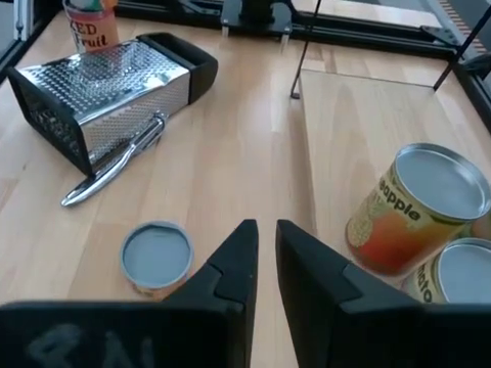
the peeler at <114, 165> approach depth from the jaw tips (centimeters):
27
lateral gap from the gripper to the peeler at <114, 165> (centimeters; count left as positive):
15
